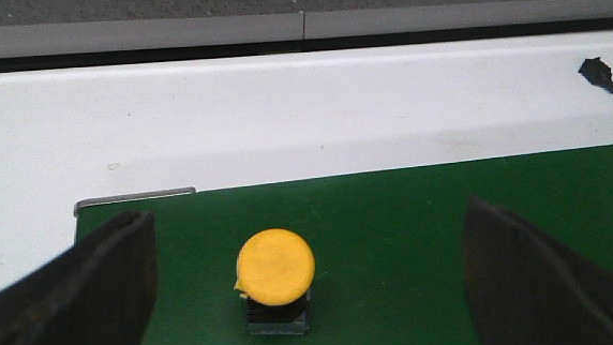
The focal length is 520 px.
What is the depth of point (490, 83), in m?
0.523
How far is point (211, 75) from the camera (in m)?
0.514
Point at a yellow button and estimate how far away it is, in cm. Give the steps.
Position in the image: (277, 265)
Endpoints: (237, 263), (314, 270)
Size in pixels = √((314 - 237)² + (270 - 263)²) = 77 px
True size ≈ 3.8 cm
Distance from the camera = focal length · true size / size in pixels = 520 · 3.8 / 77 = 25.7 cm
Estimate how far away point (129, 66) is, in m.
0.516
